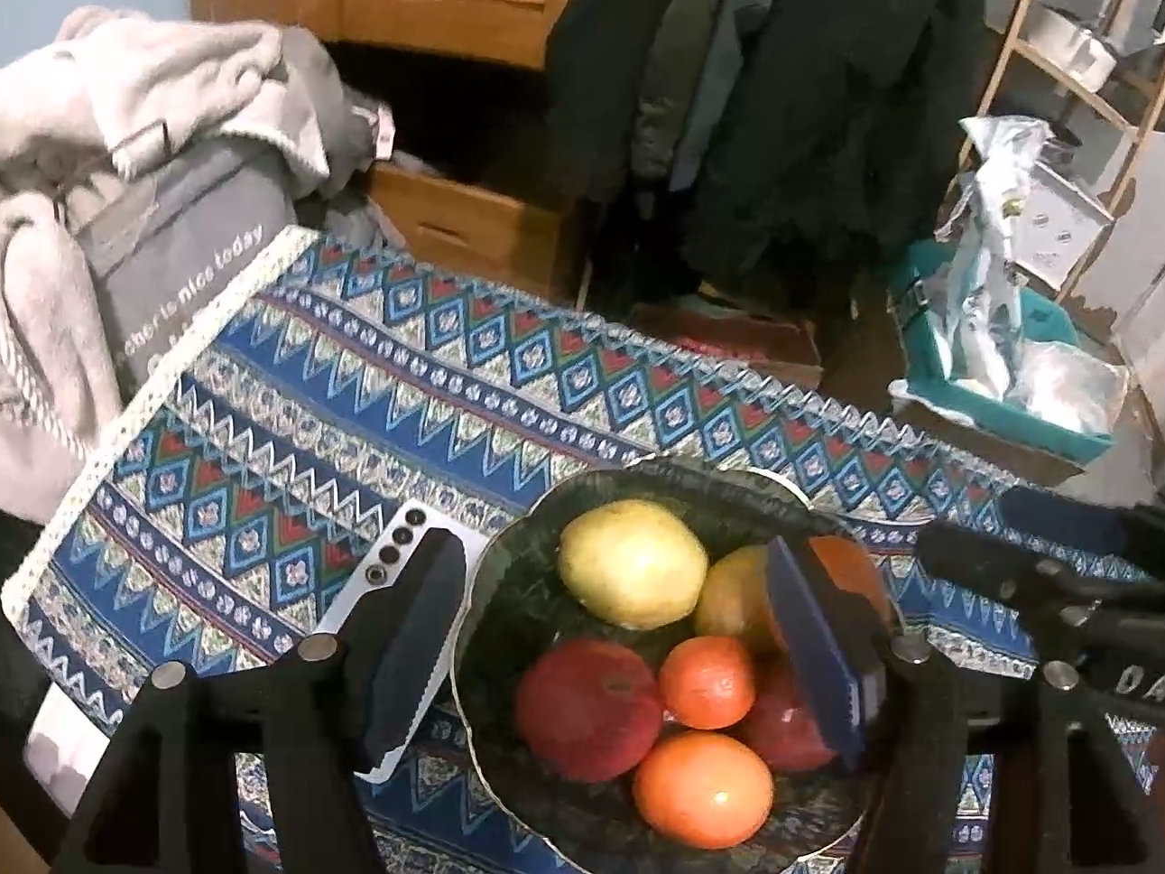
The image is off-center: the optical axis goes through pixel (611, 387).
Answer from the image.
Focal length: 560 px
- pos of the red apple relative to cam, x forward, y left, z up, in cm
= (21.3, 1.0, -13.8)
